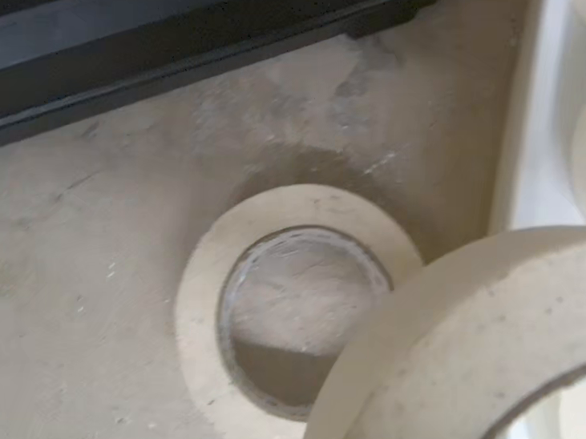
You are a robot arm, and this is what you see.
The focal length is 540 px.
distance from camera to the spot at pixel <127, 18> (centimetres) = 22.4
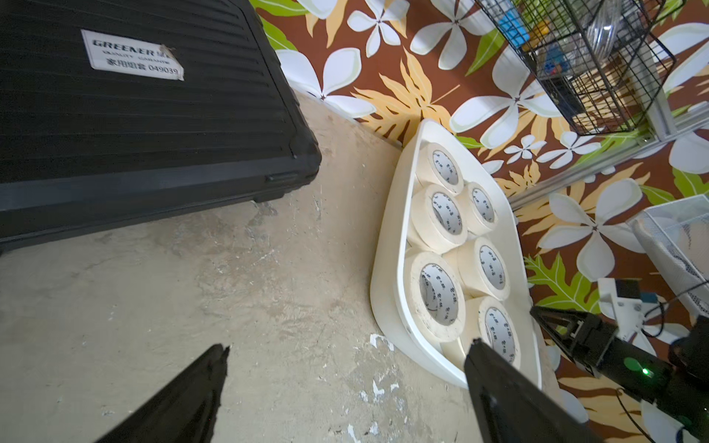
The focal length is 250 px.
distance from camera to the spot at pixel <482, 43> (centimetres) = 43.9
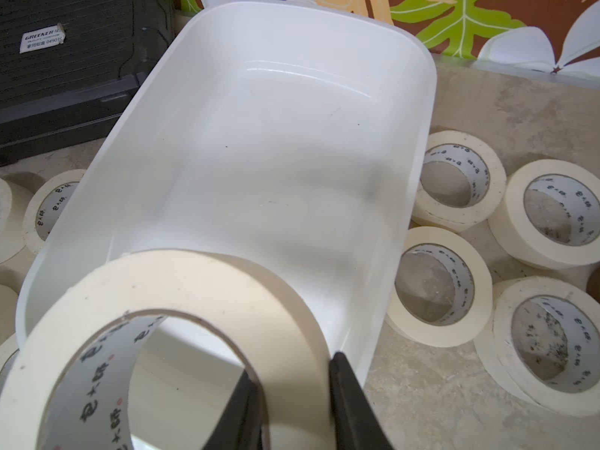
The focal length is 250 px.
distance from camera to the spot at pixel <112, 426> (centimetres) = 10.9
